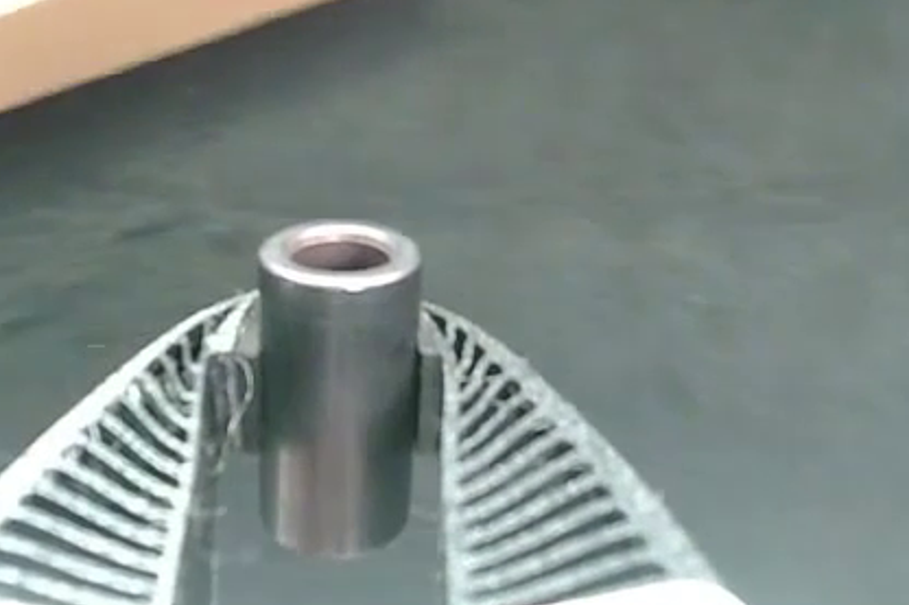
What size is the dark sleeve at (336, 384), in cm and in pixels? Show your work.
Actual size ≈ 4.2 cm
Endpoints: (326, 555), (346, 222)
Apparent size = √((346 - 326)² + (555 - 222)²) = 334 px
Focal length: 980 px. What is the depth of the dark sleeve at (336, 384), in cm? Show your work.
Distance from the camera = focal length · actual size / apparent size = 980 · 4.2 / 334 = 12.3 cm
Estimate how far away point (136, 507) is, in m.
0.089
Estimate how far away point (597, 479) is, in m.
0.094
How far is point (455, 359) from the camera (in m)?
0.121
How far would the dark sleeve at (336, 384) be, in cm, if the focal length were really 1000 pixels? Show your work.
Distance from the camera = focal length · actual size / apparent size = 1000 · 4.2 / 334 = 12.6 cm
